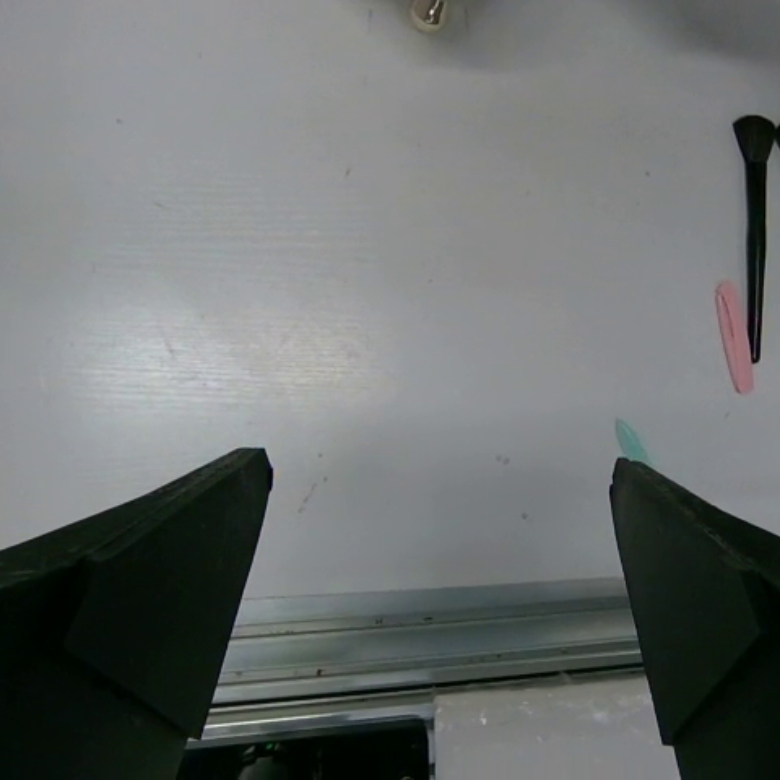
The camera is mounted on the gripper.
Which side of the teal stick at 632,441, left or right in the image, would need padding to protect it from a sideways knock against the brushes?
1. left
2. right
2
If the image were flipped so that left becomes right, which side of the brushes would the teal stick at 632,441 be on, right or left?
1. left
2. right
2
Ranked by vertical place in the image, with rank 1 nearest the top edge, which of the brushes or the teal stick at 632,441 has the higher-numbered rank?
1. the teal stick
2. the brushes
1
